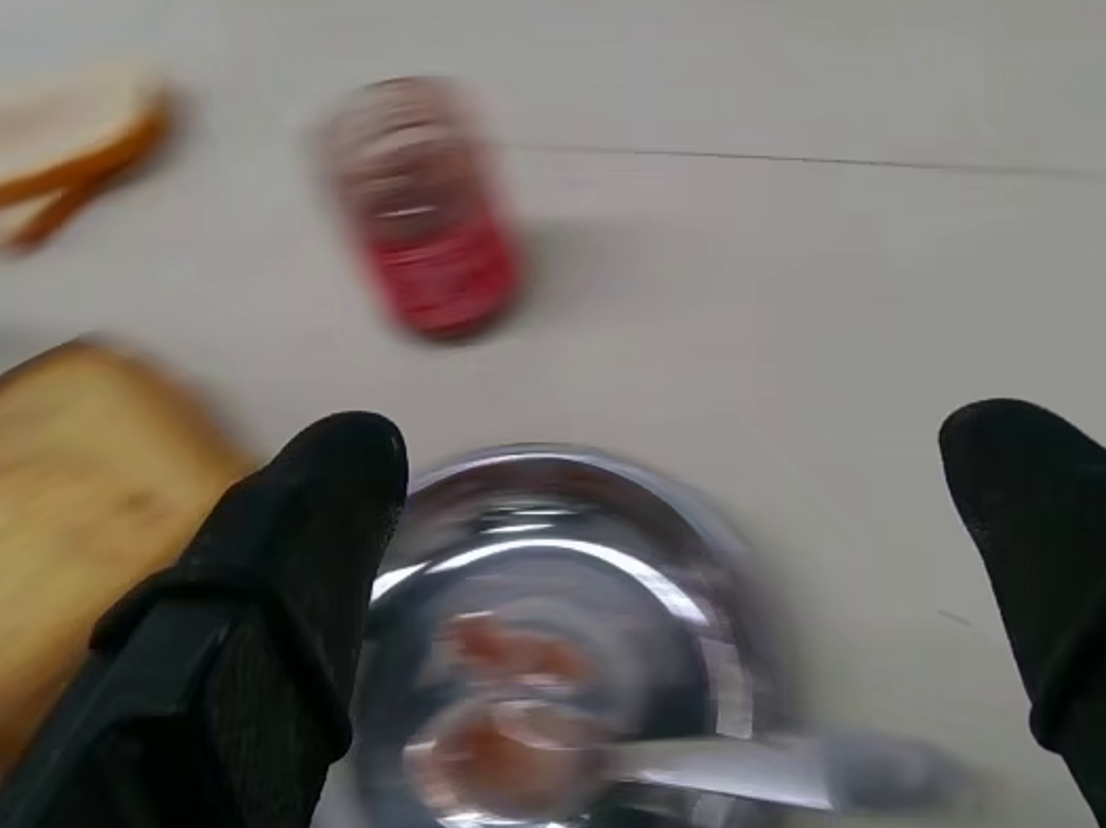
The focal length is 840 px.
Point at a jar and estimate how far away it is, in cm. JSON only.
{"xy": [420, 205], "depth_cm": 26.3}
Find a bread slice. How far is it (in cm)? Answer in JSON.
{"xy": [3, 148], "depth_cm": 40.3}
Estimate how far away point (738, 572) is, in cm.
20.8
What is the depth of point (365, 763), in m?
0.215
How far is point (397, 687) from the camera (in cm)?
22.8
